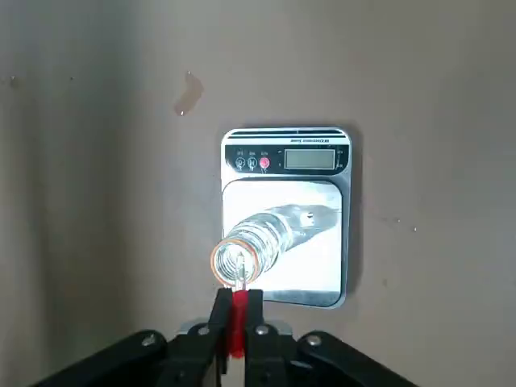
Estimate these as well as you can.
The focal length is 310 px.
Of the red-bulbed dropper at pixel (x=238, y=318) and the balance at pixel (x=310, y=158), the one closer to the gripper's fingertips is the red-bulbed dropper.
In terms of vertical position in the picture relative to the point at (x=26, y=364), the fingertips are further up.
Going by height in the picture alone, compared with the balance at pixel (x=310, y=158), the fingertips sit lower.
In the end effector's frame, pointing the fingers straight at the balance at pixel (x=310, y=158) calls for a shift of 6.4 cm to the right and 7.2 cm up.
